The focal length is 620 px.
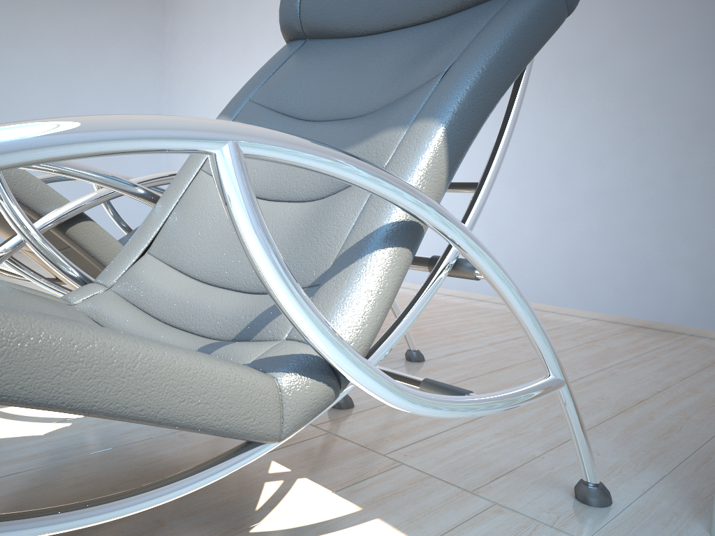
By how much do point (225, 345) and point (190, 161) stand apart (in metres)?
0.59

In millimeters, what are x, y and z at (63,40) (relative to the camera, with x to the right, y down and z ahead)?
(-2799, -2167, 5903)

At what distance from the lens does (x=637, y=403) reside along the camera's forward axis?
6.46 ft

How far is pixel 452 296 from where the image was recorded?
414 cm

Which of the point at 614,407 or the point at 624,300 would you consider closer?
the point at 614,407

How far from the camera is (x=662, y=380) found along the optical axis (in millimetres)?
2245

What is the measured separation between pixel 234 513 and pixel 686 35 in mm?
3112

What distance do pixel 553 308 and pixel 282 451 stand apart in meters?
2.55

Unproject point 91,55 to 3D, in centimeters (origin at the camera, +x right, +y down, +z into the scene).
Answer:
(-262, -209, 609)

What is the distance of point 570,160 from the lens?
11.6ft

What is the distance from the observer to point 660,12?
315cm

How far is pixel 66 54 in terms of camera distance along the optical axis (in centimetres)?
593

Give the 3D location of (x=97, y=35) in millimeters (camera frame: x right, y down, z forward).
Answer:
(-2570, -2301, 6118)

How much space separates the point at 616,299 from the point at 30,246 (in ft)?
9.85

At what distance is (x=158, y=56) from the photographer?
259 inches

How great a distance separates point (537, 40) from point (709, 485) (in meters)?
1.06

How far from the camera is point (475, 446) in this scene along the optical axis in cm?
156

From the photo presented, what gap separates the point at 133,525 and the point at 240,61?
205 inches

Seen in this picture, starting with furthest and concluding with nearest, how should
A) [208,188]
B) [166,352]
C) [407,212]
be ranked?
[208,188], [407,212], [166,352]

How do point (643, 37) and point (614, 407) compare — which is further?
point (643, 37)

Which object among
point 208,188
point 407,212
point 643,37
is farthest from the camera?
point 643,37

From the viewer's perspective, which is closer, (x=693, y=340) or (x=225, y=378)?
(x=225, y=378)

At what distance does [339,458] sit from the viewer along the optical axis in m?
1.45
